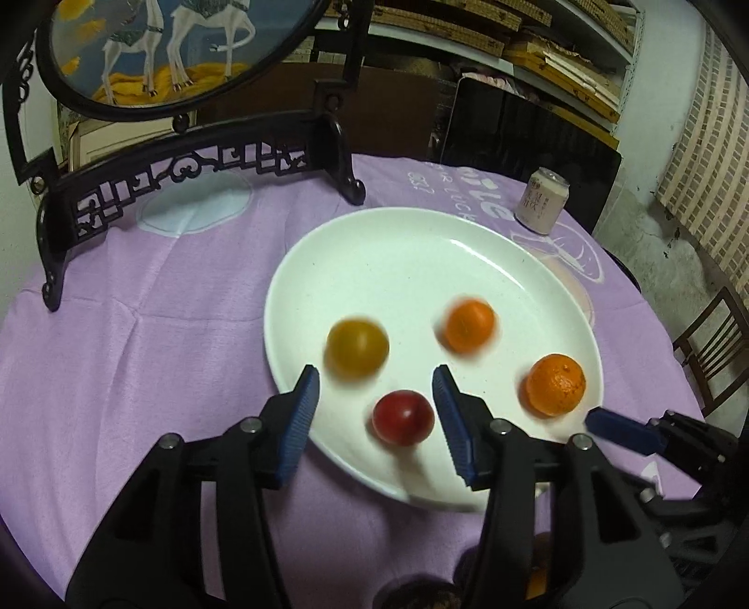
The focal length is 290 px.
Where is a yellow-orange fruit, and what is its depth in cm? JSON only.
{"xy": [357, 348], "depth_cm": 15.0}
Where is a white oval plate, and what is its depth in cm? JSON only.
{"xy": [468, 263], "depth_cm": 26.6}
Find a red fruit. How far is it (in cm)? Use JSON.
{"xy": [403, 417], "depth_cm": 12.9}
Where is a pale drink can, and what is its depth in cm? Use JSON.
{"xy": [542, 200], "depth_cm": 34.0}
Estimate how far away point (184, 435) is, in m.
0.13
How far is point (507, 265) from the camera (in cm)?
26.3
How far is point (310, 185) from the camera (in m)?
0.34
